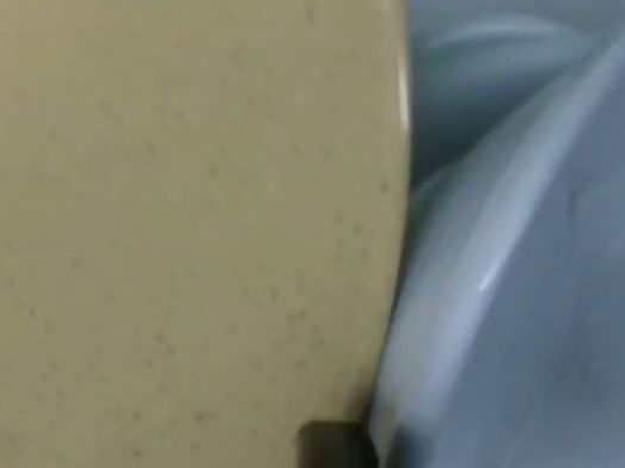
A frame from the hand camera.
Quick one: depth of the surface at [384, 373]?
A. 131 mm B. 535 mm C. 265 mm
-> A. 131 mm
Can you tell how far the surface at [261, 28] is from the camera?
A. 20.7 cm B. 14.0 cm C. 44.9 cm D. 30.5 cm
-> B. 14.0 cm
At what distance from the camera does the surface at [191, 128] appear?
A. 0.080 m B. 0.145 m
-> B. 0.145 m
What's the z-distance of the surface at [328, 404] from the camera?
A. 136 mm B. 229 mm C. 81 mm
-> A. 136 mm
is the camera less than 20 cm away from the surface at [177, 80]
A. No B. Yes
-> B. Yes
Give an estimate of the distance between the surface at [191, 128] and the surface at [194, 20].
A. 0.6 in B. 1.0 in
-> A. 0.6 in
